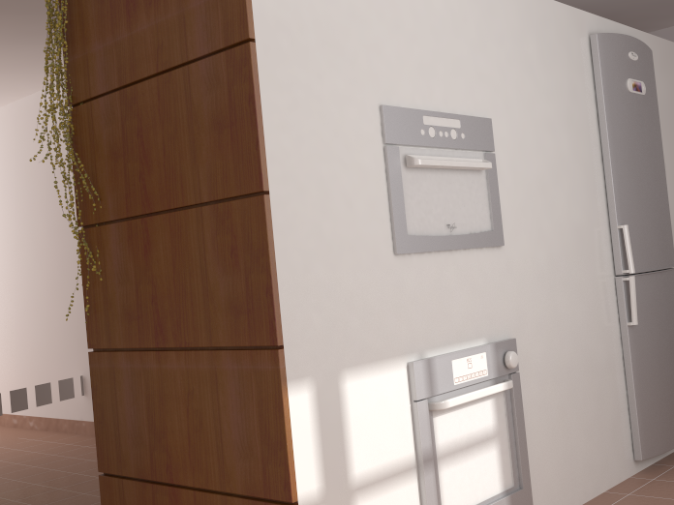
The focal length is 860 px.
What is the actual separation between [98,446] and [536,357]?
1.57 m

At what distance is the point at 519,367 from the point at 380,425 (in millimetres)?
792

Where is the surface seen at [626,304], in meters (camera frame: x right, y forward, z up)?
(1.23, 3.66, -0.22)

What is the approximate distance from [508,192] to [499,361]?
0.62 meters

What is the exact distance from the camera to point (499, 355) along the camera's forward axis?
2922mm

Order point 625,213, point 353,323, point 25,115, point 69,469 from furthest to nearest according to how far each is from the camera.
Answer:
1. point 25,115
2. point 69,469
3. point 625,213
4. point 353,323

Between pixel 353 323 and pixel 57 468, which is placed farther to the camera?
pixel 57 468

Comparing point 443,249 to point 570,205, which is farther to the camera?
point 570,205

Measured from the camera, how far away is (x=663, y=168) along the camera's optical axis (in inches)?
161

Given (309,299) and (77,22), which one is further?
(77,22)

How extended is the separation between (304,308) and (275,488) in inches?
18.5

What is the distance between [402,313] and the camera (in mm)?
2590

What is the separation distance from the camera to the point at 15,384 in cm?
669

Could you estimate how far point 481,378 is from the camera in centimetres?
283

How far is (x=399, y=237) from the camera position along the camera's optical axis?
2.59 m

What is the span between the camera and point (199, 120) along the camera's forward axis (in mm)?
2368

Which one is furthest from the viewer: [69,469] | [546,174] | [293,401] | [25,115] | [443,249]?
[25,115]

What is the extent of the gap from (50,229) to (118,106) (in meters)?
3.89

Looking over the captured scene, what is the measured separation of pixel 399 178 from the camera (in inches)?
103

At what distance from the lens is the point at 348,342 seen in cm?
240

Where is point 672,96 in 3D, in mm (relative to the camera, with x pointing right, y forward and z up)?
(1713, 4375, 799)

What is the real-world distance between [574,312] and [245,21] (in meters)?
1.86

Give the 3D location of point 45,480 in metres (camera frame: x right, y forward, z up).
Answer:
(-1.58, 4.67, -1.23)
